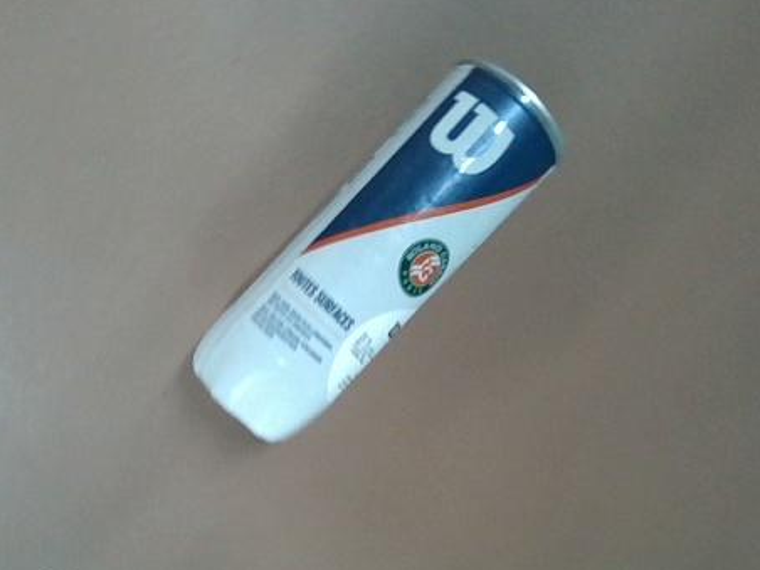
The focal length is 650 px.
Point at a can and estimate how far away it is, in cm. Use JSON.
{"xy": [473, 150], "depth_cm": 30.8}
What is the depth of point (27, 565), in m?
0.394
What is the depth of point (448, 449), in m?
0.431
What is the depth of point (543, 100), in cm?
38.0
